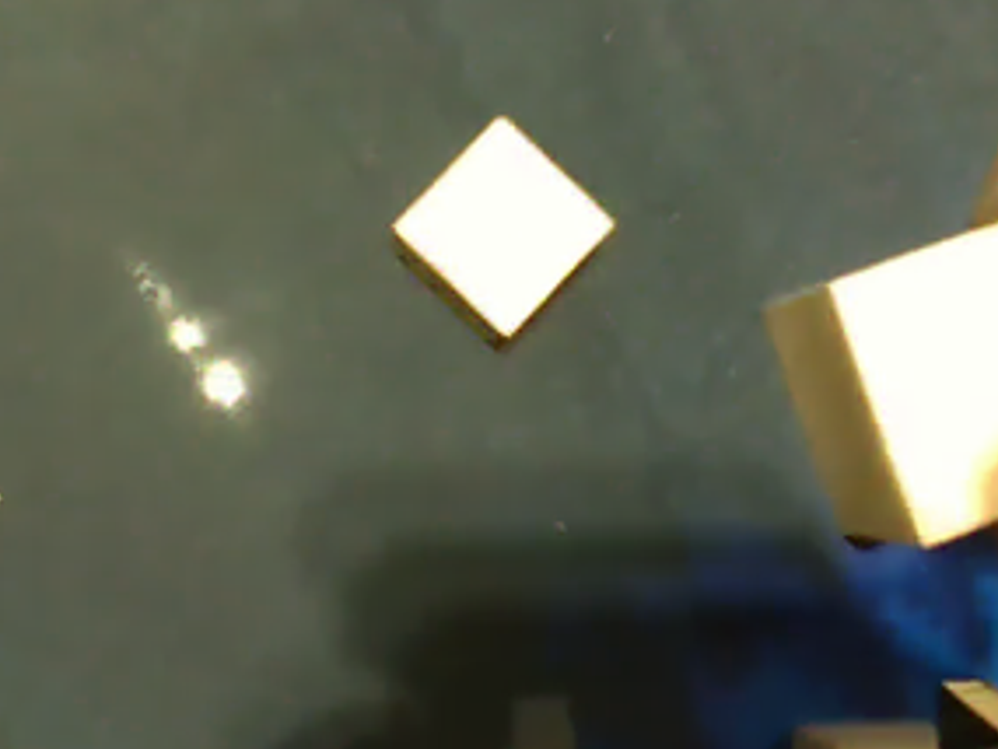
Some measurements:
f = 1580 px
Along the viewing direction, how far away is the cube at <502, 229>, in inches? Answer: approximately 12.1 in
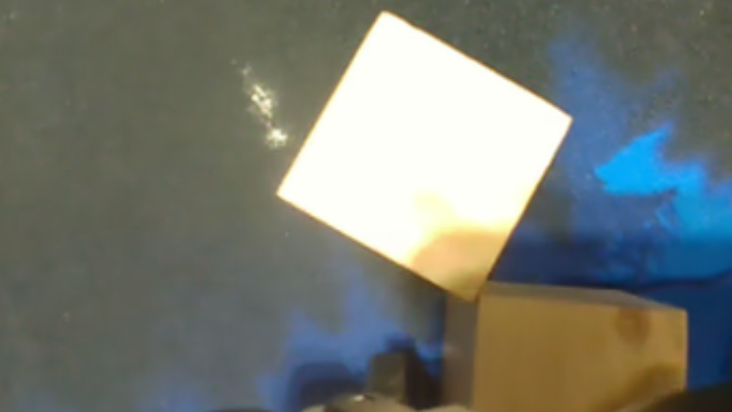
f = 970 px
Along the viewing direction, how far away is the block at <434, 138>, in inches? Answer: approximately 8.6 in
